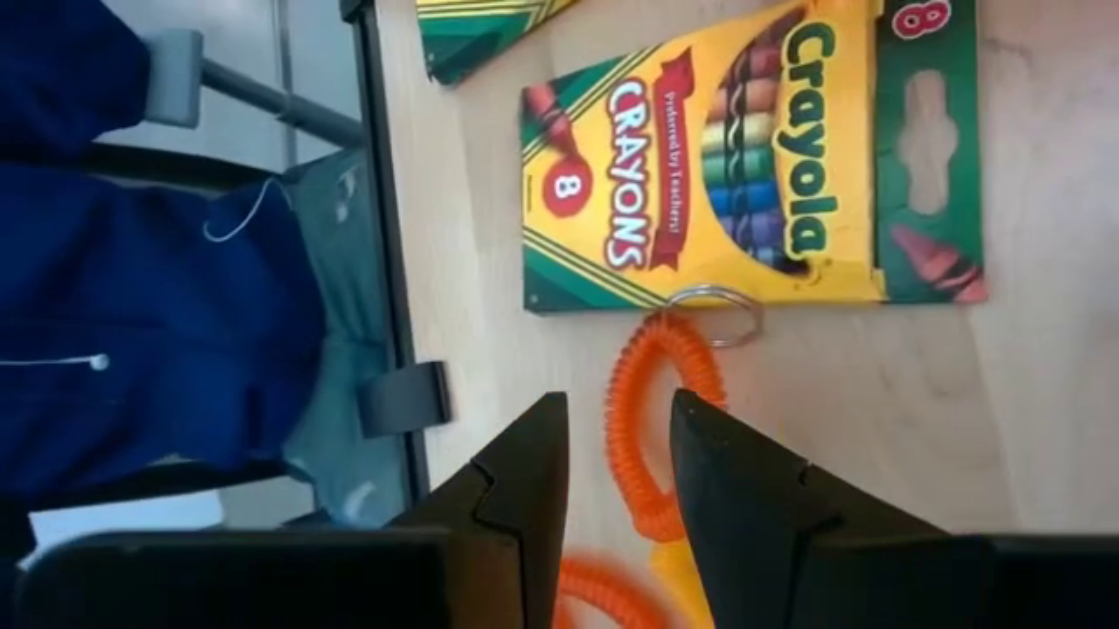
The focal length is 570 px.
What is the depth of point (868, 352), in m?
0.126
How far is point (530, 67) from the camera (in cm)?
19.0
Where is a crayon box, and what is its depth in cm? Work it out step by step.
Pixel: (731, 168)
Opposite edges: (521, 159), (977, 149)
Span in the image = sqrt((977 - 521)**2 + (159 - 149)**2) = 456 px
Real span ~ 11.5 cm
Depth = focal length * real span / span in the image = 570 * 11.5 / 456 = 14.4 cm
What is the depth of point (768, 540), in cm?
6.5
